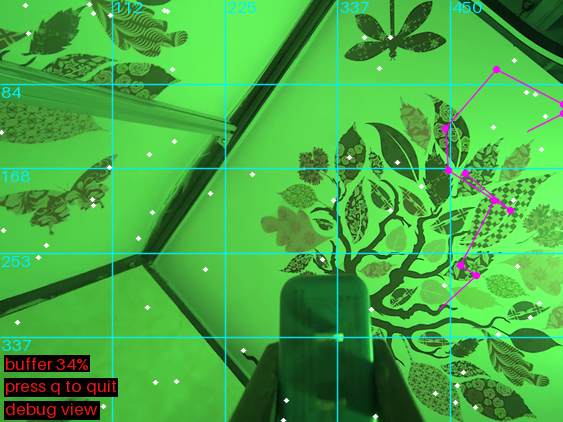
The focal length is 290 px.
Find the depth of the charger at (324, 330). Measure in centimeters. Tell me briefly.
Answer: Approximately 8.0 cm.
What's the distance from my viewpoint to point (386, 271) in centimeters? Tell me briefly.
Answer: 64.9 cm.
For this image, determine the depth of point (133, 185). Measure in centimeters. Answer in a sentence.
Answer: The camera is 69.1 cm from point (133, 185).
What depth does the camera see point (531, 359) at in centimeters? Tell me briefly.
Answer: 54.9 cm.
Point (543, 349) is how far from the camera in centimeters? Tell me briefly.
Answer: About 53.8 cm.
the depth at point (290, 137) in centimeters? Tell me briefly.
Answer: Depth: 70.5 cm.
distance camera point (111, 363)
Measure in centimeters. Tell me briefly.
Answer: 62.4 cm.
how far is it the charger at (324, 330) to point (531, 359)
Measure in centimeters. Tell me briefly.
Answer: Roughly 74.8 cm in a straight line.
